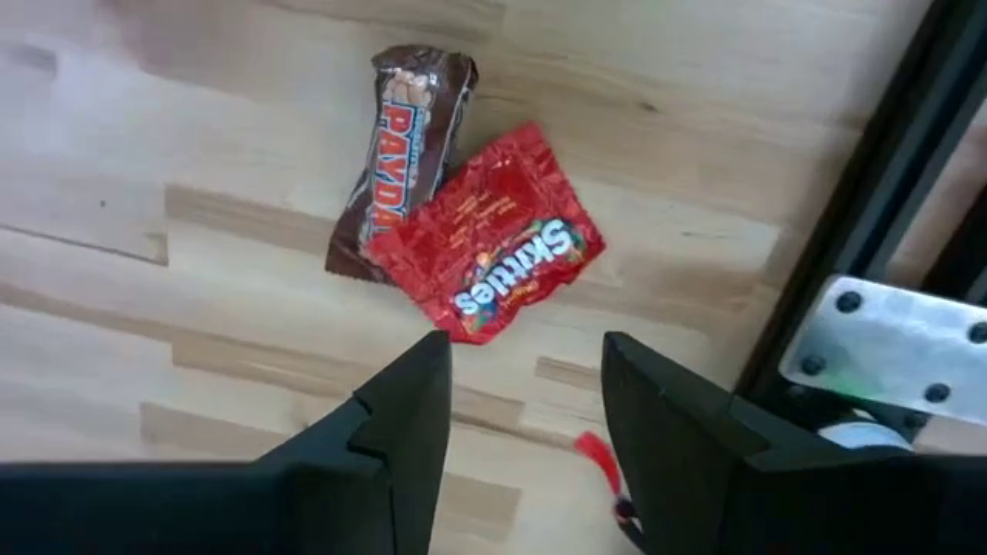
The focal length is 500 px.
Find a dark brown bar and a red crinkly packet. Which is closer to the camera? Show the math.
Dark brown bar: at (404, 154), depth ~ 18.4 cm
Red crinkly packet: at (501, 264), depth ~ 21.5 cm
Compare the depths: 18.4 < 21.5
Closer to the camera: dark brown bar
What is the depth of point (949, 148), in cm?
17.4
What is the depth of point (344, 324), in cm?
24.4
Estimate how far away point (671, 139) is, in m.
0.199
